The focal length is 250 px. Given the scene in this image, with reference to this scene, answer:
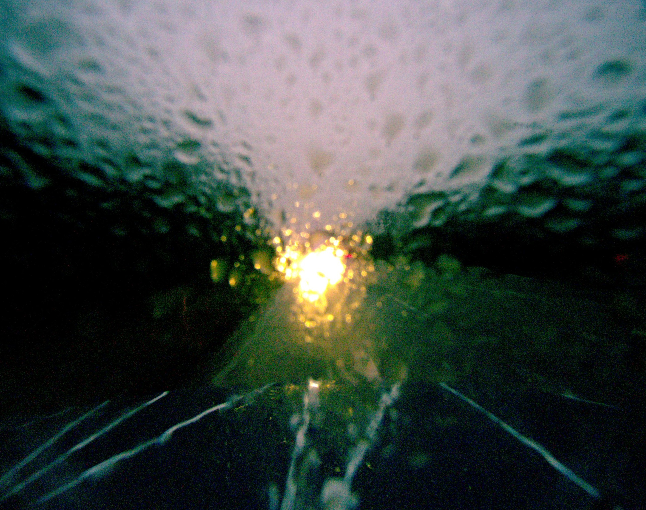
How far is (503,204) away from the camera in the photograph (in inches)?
1145

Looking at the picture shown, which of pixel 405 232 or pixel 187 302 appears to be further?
pixel 405 232

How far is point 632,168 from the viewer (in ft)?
67.0

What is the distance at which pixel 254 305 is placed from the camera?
27.1ft

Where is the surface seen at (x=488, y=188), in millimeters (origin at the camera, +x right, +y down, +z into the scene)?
(17803, -7121, 27614)

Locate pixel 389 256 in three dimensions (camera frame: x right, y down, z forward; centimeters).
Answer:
(1177, 32, 4510)

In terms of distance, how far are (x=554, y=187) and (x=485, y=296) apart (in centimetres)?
2369

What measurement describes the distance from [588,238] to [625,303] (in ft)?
57.8

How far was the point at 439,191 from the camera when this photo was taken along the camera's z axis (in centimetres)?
4120

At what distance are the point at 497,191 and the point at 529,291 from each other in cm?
2090

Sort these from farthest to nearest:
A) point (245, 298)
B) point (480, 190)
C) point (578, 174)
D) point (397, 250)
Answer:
point (397, 250) → point (480, 190) → point (578, 174) → point (245, 298)

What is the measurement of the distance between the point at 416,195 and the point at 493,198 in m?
38.9

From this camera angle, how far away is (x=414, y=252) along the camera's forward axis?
35845 millimetres

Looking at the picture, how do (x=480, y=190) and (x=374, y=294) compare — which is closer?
(x=374, y=294)

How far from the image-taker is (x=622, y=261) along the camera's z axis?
1356 centimetres

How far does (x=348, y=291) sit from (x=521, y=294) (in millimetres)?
6057

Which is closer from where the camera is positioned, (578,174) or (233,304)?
(233,304)

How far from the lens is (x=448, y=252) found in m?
28.6

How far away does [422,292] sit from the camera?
987 cm

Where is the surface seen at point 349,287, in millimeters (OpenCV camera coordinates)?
(1248, 1539, 11848)

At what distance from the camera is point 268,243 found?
1554 inches

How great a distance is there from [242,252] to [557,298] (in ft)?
68.7

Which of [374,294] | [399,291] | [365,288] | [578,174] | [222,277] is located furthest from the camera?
[578,174]
